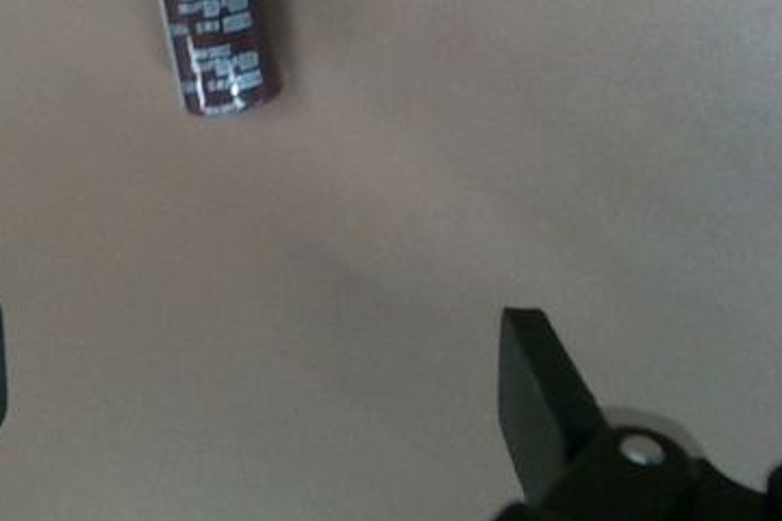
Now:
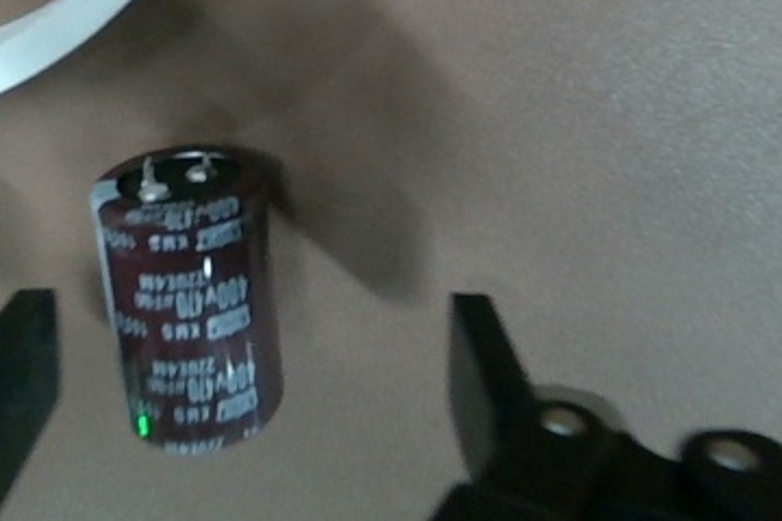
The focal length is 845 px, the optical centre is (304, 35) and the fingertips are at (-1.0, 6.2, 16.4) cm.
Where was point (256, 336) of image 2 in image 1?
[257, 35]
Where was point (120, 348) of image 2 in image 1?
[174, 50]
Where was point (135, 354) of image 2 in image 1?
[182, 50]
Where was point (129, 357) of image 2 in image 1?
[179, 53]
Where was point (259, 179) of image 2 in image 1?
out of view
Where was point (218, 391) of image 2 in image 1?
[234, 69]
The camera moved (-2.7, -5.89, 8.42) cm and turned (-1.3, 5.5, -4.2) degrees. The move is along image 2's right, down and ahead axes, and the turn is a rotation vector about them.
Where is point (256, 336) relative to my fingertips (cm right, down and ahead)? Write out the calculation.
Match in image 1: (257, 35)
Lens distortion: small
With the camera's turn undone = (257, 35) rotated by (1.3, -5.5, 4.2) degrees = (176, 9)
Parallax in y = 9 - 336 = -327 px
Pixels from centre = 9 - 35 = -26 px
Depth = (focal length × move down - pixels from centre × move ahead) / parallax = (845 × (-5.89) - (-26) × 8.42) / (-327) = (-4977.05 - (-218.92)) / (-327) = -4758.13 / (-327) = 14.6 cm
Right of the camera = (x - centre x) × depth / focal length = (256 - 304) × 14.6 / 845 = -0.8 cm
Down from the camera = (y - centre y) × depth / focal length = (336 - 35) × 14.6 / 845 = 5.2 cm
Offset = (right, down, depth) - fingertips = (-0.8, 5.2, 14.6) - (-1.0, 6.2, 16.4) = (0.2, -1.0, -1.8) cm
Between the fingers? maybe
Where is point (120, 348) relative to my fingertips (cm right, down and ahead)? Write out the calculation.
Match in image 1: (174, 50)
Lens distortion: small
With the camera's turn undone = (174, 50) rotated by (1.3, -5.5, 4.2) degrees = (89, 18)
Parallax in y = 18 - 348 = -330 px
Pixels from centre = 18 - 35 = -17 px
Depth = (focal length × move down - pixels from centre × move ahead) / parallax = (845 × (-5.89) - (-17) × 8.42) / (-330) = (-4977.05 - (-143.14)) / (-330) = -4833.91 / (-330) = 14.6 cm
Right of the camera = (x - centre x) × depth / focal length = (120 - 304) × 14.6 / 845 = -3.2 cm
Down from the camera = (y - centre y) × depth / focal length = (348 - 35) × 14.6 / 845 = 5.4 cm
Offset = (right, down, depth) - fingertips = (-3.2, 5.4, 14.6) - (-1.0, 6.2, 16.4) = (-2.2, -0.8, -1.8) cm
Between the fingers? maybe
